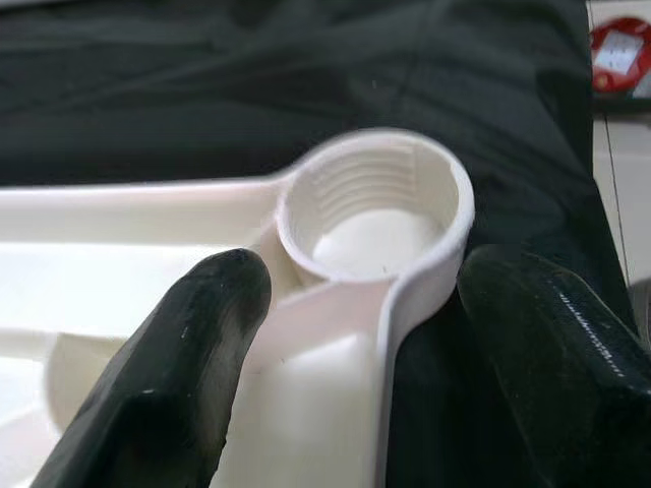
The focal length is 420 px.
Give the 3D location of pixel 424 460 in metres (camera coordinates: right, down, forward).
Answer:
(0.022, 0.051, 0.096)

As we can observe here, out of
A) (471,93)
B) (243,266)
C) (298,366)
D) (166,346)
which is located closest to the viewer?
(166,346)

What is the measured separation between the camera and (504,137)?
0.154 meters

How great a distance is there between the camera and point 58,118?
226 millimetres

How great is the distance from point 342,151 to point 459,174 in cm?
4.0

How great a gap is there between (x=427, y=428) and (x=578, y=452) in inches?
1.69

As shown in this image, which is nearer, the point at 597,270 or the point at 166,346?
the point at 166,346

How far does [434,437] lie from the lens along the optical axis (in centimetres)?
9.9

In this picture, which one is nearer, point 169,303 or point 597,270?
point 169,303

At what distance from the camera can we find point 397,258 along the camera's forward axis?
13.2cm

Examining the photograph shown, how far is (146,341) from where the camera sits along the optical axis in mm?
62

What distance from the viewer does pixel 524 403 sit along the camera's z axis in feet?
0.247

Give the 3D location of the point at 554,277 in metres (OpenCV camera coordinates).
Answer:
(0.040, 0.006, 0.073)

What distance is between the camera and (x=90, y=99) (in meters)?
0.231

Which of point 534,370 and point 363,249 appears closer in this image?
point 534,370

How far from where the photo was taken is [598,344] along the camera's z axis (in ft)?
0.194

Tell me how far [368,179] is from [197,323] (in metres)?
0.092

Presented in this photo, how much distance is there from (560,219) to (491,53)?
0.299ft

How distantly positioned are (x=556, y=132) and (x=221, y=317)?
0.468 ft

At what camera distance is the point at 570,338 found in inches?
2.43

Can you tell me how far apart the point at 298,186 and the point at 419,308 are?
56mm

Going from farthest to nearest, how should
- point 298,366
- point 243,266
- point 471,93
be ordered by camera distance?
point 471,93, point 298,366, point 243,266

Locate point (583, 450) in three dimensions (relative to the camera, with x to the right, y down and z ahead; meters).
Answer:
(0.038, 0.031, 0.061)
